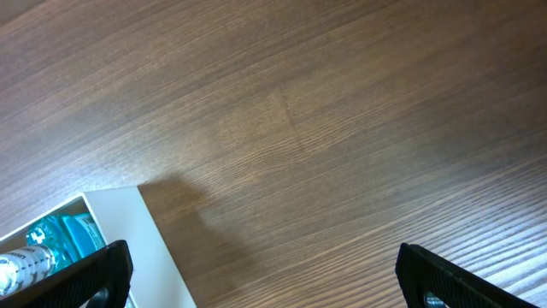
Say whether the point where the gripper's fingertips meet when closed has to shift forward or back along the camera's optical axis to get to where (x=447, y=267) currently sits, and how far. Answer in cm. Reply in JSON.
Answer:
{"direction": "back", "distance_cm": 2.1}

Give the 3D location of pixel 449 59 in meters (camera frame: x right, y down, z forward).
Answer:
(0.234, -0.122, 0.359)

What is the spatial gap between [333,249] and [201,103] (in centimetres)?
26.6

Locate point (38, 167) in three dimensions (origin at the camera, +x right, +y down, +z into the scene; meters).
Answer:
(-0.343, 0.021, 0.405)

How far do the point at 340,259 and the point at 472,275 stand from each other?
0.310 meters

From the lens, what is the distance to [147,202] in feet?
1.266

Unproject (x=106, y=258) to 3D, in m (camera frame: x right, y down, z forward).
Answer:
(-0.047, 0.030, 0.078)

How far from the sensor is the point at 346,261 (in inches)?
14.03

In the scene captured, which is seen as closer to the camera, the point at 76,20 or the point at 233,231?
the point at 233,231

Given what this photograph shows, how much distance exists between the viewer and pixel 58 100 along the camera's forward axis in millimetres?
409

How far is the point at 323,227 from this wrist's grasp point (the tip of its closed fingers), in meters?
0.282

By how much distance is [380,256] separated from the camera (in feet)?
1.157

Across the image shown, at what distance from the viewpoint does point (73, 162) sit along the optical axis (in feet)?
1.314

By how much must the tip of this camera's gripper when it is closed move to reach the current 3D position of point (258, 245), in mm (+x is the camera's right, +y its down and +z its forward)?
(-16, 87, 273)

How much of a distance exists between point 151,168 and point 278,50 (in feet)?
0.793

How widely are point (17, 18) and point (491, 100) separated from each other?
2.264ft

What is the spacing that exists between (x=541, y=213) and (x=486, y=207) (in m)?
0.062

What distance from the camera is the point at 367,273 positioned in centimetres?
35.3

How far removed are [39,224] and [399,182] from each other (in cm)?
39.7

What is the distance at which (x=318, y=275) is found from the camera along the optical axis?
35.9 centimetres

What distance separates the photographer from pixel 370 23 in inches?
14.64

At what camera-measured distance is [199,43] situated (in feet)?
1.289

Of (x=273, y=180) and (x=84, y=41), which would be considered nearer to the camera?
(x=273, y=180)

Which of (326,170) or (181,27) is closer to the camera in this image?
(326,170)

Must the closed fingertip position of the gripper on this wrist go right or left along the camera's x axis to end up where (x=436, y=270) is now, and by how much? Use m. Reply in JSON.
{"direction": "right", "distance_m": 0.046}
